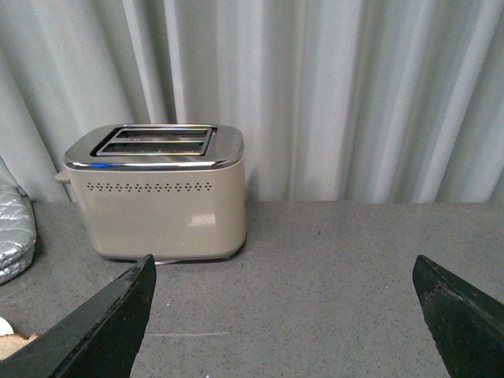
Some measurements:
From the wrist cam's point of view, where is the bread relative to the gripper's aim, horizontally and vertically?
Left 30.1 cm and down 28.0 cm.
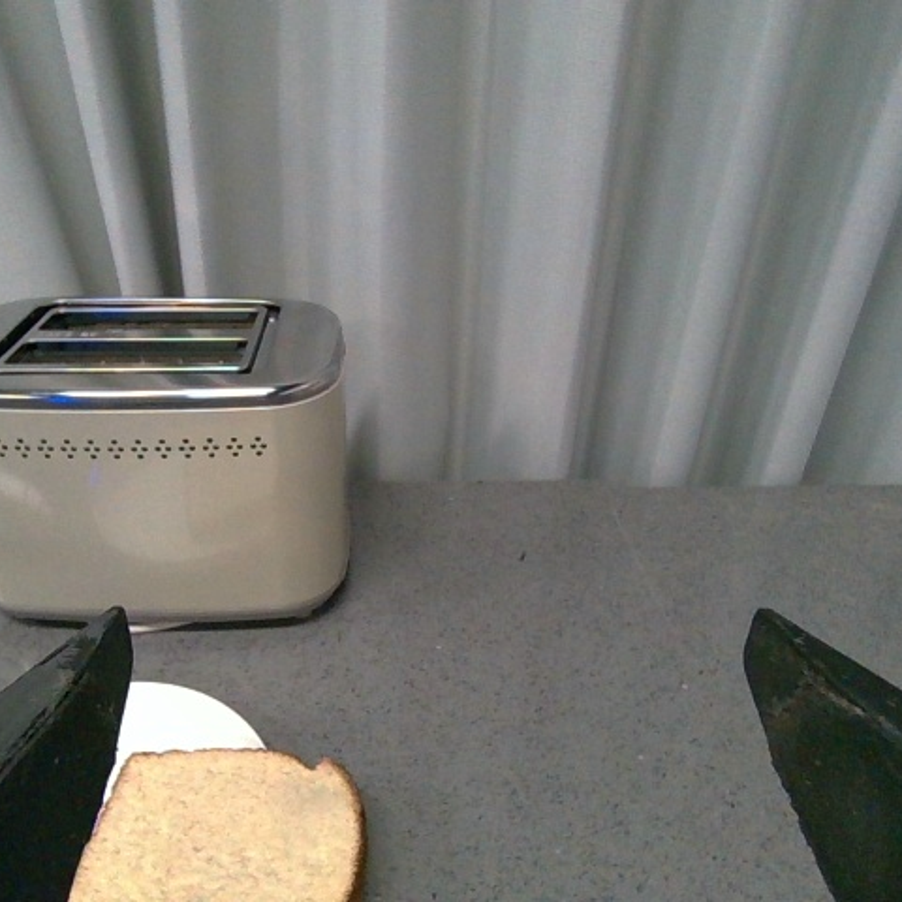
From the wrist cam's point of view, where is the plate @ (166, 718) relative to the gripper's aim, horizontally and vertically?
Left 12.2 cm and down 27.6 cm.
